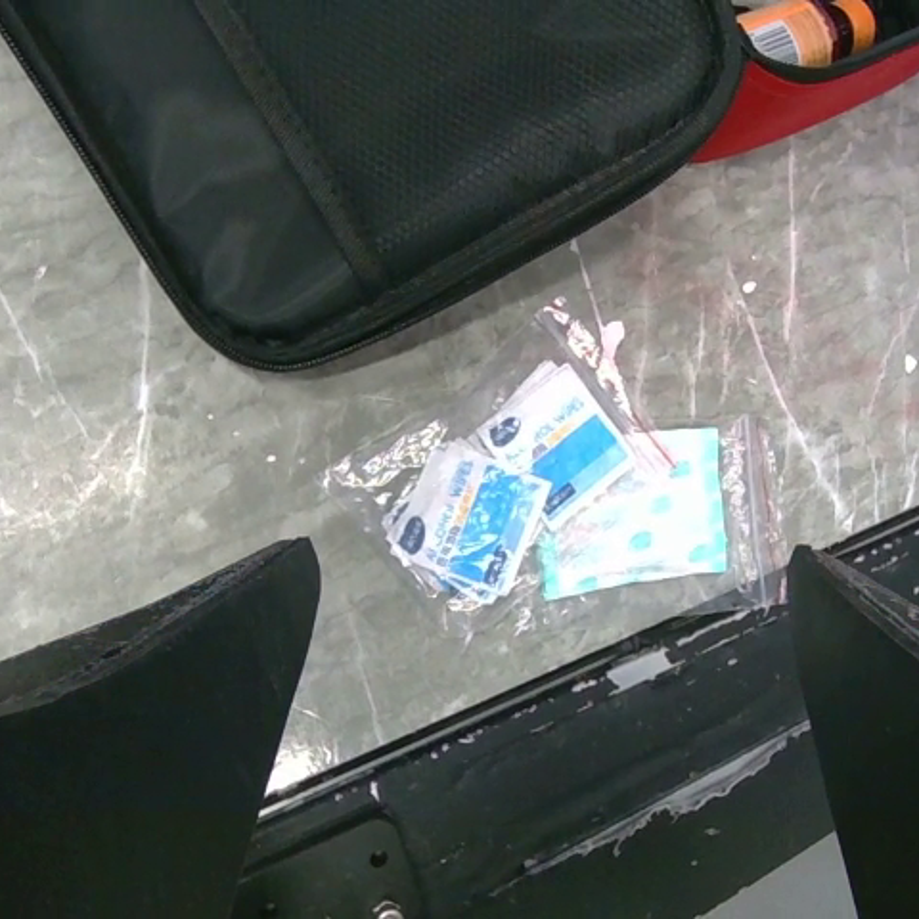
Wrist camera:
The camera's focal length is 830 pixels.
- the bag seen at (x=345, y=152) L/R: left
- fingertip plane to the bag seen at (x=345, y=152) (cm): 17.9
